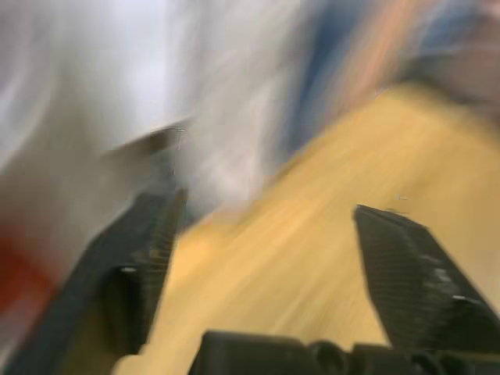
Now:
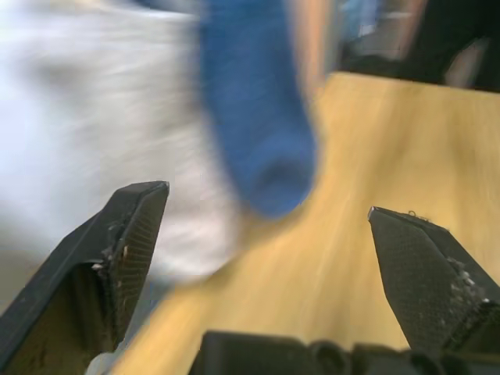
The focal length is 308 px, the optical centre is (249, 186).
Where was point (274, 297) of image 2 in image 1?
[287, 242]
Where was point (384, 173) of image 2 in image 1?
[426, 175]
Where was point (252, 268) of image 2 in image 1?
[275, 211]
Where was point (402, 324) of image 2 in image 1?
on the gripper
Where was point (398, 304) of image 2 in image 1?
on the gripper
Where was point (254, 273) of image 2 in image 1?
[275, 216]
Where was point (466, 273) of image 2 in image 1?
on the gripper
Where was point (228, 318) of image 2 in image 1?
[240, 244]
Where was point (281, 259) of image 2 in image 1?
[304, 214]
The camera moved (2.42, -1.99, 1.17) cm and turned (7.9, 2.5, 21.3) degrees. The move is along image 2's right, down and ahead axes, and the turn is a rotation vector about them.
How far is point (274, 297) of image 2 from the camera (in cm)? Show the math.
In image 1: (287, 242)
Lens distortion: small
Without the rotation = (287, 242) rotated by (-7.9, -2.5, -21.3) degrees = (301, 270)
Shift in x = 301 − 274 = 27 px
Pixels from centre = 301 − 249 = 52 px
Depth = (focal length × move right − pixels from centre × move ahead) ÷ shift = (308 × 2.42 − 52 × 1.17) ÷ 27 = (745.36 − 60.84) ÷ 27 = 684.52 ÷ 27 = 25.4 cm
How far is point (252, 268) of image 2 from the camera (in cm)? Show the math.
In image 1: (275, 211)
Lens distortion: small
Without the rotation = (275, 211) rotated by (-7.9, -2.5, -21.3) degrees = (277, 244)
Shift in x = 277 − 252 = 25 px
Pixels from centre = 277 − 249 = 28 px
Depth = (focal length × move right − pixels from centre × move ahead) ÷ shift = (308 × 2.42 − 28 × 1.17) ÷ 25 = (745.36 − 32.76) ÷ 25 = 712.6 ÷ 25 = 28.5 cm
